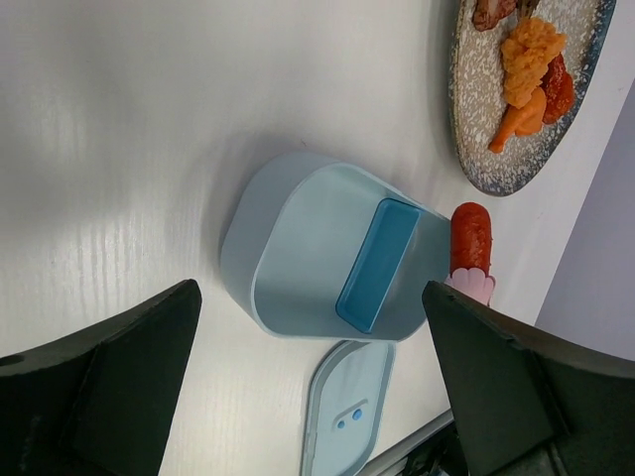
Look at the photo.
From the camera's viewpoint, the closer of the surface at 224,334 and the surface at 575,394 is the surface at 575,394.
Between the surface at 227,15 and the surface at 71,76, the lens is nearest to the surface at 71,76.
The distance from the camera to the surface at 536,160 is 16.1 inches.
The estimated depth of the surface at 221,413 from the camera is 10.3 inches.
